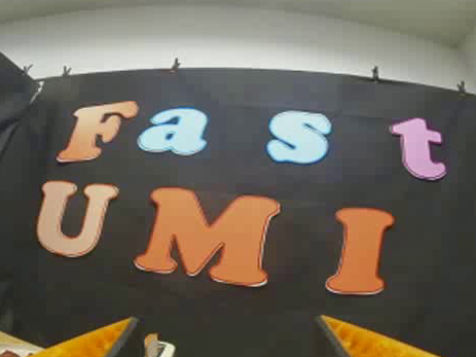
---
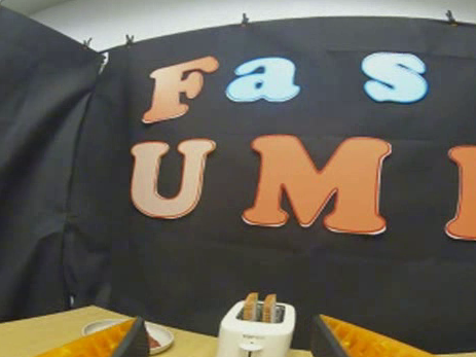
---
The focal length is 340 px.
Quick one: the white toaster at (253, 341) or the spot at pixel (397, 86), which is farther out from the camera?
the spot at pixel (397, 86)
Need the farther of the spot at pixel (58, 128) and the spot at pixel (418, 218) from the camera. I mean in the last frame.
the spot at pixel (58, 128)
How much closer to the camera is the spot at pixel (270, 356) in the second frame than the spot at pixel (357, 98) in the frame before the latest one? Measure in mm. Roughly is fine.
552 mm
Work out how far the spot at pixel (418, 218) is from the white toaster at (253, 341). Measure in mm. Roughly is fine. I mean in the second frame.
533 mm
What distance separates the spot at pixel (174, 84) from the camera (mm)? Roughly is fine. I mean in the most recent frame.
1096 mm
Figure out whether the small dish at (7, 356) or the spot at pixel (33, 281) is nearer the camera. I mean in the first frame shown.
the small dish at (7, 356)
